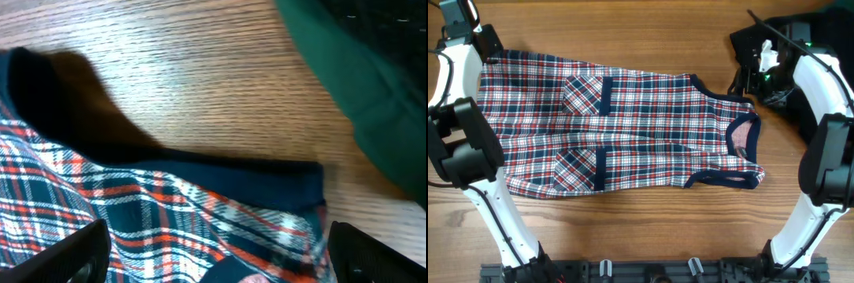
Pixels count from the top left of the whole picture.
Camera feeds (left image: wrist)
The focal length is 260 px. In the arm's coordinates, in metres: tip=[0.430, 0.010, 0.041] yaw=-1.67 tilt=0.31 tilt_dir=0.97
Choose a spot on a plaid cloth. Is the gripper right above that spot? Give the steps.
Plaid cloth: pixel (172, 204)
Spot straight below the gripper: (243, 194)
Gap right in the image ≈ -0.044 m
Gap up in the image ≈ -0.019 m
Image right, in the arm's axes = (cos(yaw), sin(yaw)) = (cos(-1.67), sin(-1.67)) = (-0.099, -0.995)
Image up, in the arm's axes = (-sin(yaw), cos(yaw)) = (0.995, -0.099)
Move = gap right × image right + gap up × image up = -0.044 × (-0.099, -0.995) + (-0.019) × (0.995, -0.099) = (-0.015, 0.046) m
Goal = tip + move = (0.430, 0.010) + (-0.015, 0.046) = (0.415, 0.056) m
Distance to move = √((-0.015)² + 0.046²) = 0.048 m
Lined up (within 0.02 m)? 0.048 ≥ 0.02, so no
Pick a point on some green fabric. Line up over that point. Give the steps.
Green fabric: pixel (387, 115)
Spot straight below the gripper: (243, 194)
Gap right in the image ≈ 0.057 m
Gap up in the image ≈ 0.041 m
Image right, in the arm's axes = (cos(yaw), sin(yaw)) = (cos(-1.67), sin(-1.67)) = (-0.099, -0.995)
Image up, in the arm's axes = (-sin(yaw), cos(yaw)) = (0.995, -0.099)
Move = gap right × image right + gap up × image up = 0.057 × (-0.099, -0.995) + 0.041 × (0.995, -0.099) = (0.035, -0.061) m
Goal = tip + move = (0.430, 0.010) + (0.035, -0.061) = (0.465, -0.051) m
Distance to move = √(0.035² + (-0.061)²) = 0.070 m
Lined up already (within 0.02 m)? 0.070 ≥ 0.02, so no
